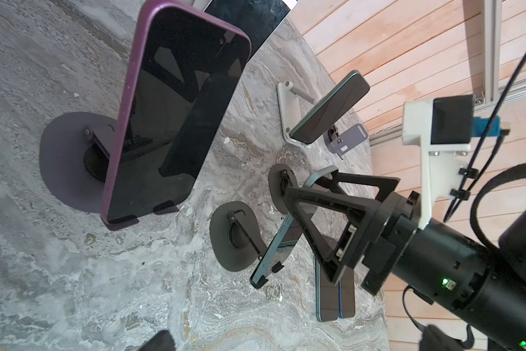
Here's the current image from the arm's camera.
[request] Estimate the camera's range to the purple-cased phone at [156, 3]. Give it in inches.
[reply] 4.3
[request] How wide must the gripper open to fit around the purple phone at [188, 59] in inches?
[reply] 2.7
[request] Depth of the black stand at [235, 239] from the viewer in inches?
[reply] 12.5
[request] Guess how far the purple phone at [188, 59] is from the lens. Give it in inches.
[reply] 5.4
